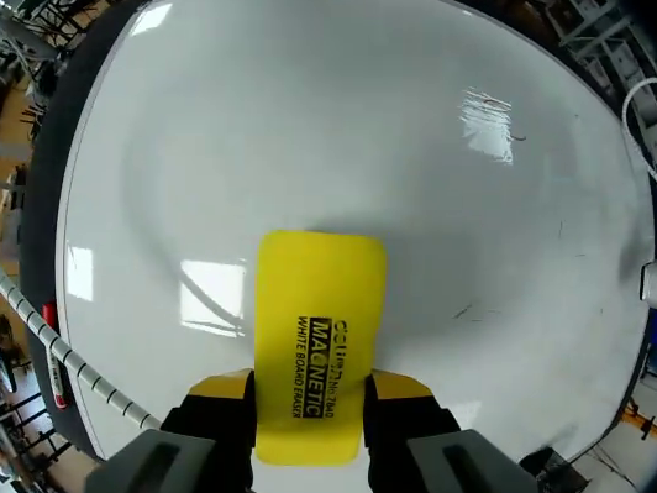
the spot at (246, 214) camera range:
150 millimeters.
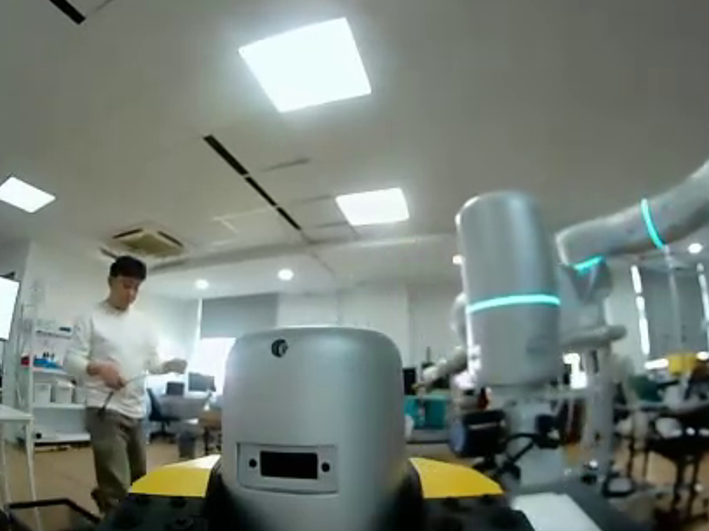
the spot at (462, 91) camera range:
2089 millimeters.
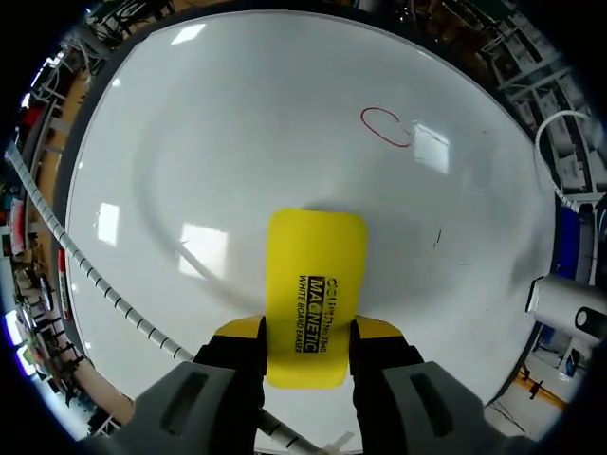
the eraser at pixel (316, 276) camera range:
88 millimeters.
